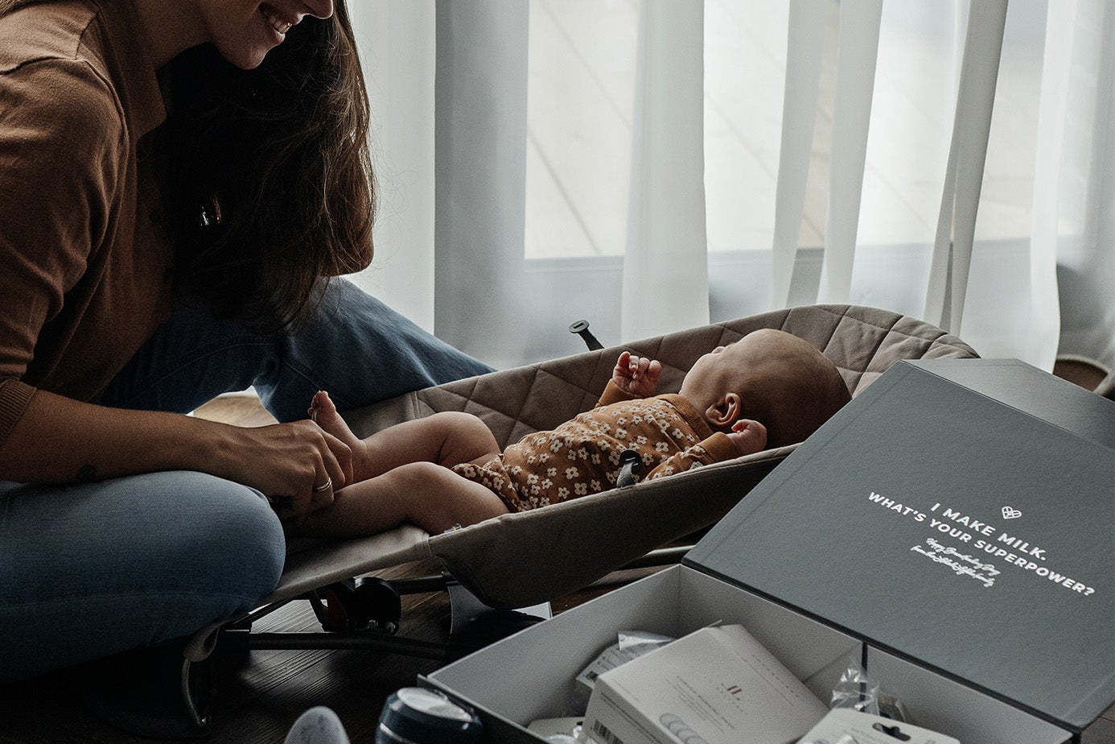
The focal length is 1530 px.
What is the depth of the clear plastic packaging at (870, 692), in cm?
131.2
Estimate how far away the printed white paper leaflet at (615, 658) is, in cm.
137.5
